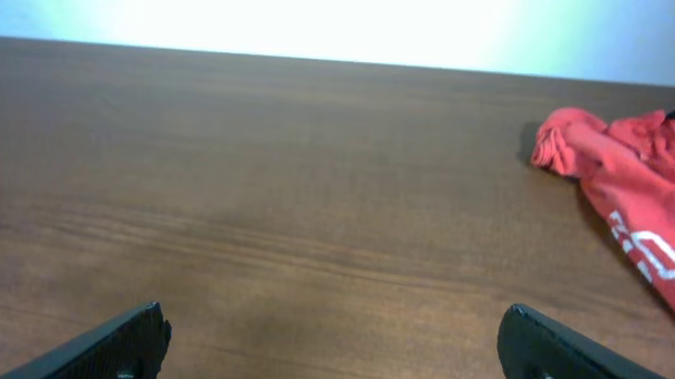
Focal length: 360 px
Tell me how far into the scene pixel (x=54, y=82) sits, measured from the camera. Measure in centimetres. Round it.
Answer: Roughly 52 cm from the viewpoint.
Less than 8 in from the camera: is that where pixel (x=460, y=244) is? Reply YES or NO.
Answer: NO
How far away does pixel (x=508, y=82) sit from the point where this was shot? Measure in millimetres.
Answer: The depth is 543 mm.
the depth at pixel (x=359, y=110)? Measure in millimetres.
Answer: About 471 mm from the camera.
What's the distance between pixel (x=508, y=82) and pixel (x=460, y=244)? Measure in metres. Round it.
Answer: My estimate is 0.35 m.
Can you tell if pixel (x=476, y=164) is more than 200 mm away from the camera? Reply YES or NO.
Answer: YES
